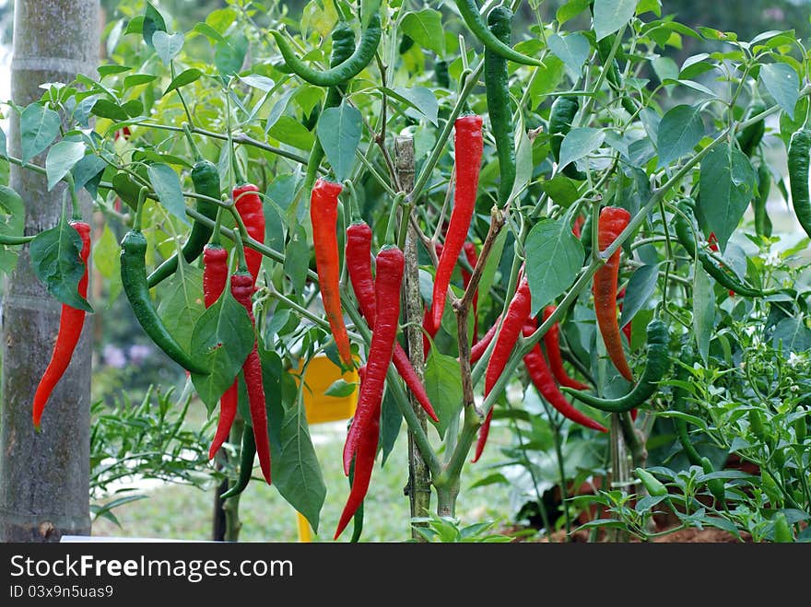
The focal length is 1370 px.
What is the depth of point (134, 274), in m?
0.64
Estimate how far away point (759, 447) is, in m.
0.65
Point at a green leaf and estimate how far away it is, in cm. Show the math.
Location: (290, 442)
Endpoints: (266, 350), (316, 531)
Size in pixels = sqrt((316 - 266)^2 + (531 - 350)^2) = 188 px
Actual size: about 9.8 cm
Depth = focal length * actual size / size in pixels = 1370 * 9.8 / 188 = 71.4 cm
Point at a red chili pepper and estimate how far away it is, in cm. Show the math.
Location: (373, 379)
Endpoints: (334, 537), (395, 247)
Size in pixels = sqrt((395 - 334)^2 + (537 - 247)^2) = 296 px
Actual size: about 14.2 cm
Depth = focal length * actual size / size in pixels = 1370 * 14.2 / 296 = 65.7 cm
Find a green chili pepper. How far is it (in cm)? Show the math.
Location: (145, 301)
Endpoints: (124, 235), (191, 371)
Size in pixels = sqrt((191 - 124)^2 + (371 - 235)^2) = 152 px
Actual size: about 7.1 cm
Depth = focal length * actual size / size in pixels = 1370 * 7.1 / 152 = 64.0 cm
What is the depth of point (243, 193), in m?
0.67
